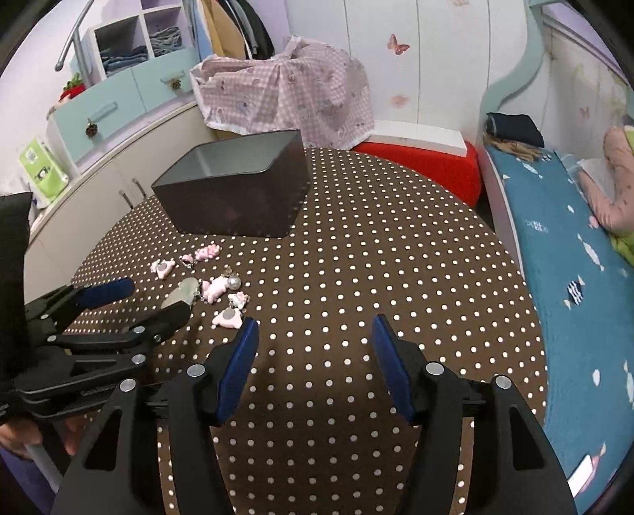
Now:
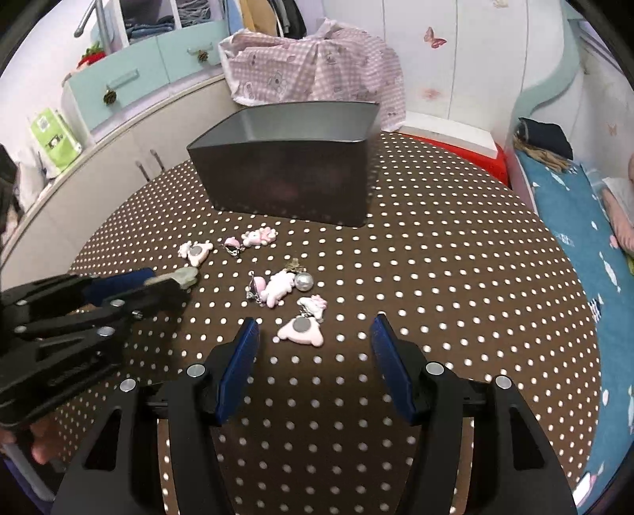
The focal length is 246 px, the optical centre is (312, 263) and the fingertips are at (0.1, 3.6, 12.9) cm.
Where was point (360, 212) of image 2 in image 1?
[282, 226]
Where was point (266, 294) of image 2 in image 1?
[207, 294]
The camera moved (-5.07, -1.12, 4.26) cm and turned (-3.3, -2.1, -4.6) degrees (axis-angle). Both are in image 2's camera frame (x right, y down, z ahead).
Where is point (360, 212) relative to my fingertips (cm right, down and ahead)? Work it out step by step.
In image 1: (282, 226)
Lens distortion: small
Corrected for the turn = (282, 226) rotated by (3.3, 2.1, 4.6) degrees = (294, 210)
Shift in x = 294 − 360 = -66 px
Pixels from centre = 294 − 312 = -18 px
Depth = (focal length × move right − pixels from centre × move ahead) / shift = (246 × (-5.07) − (-18) × 4.26) / (-66) = (-1247.22 − (-76.68)) / (-66) = -1170.54 / (-66) = 17.7 cm
Right of the camera ≈ 3.6 cm
Down from the camera ≈ -3.8 cm
Offset = (right, down, depth) − fingertips = (3.6, -3.8, 17.7) − (0.1, 3.6, 12.9) = (3.5, -7.4, 4.8) cm
Is that point where the fingertips would close? no
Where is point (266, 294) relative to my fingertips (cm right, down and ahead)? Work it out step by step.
In image 1: (207, 294)
Lens distortion: too large to triangulate
Depth by eye ≈ 14.3 cm
Right of the camera = (x − centre x) × depth / focal length = (266 − 312) × 14.3 / 246 = -2.7 cm
Down from the camera = (y − centre y) × depth / focal length = (294 − 263) × 14.3 / 246 = 1.8 cm
Offset = (right, down, depth) − fingertips = (-2.7, 1.8, 14.3) − (0.1, 3.6, 12.9) = (-2.8, -1.8, 1.4) cm
Is that point where the fingertips would close? no
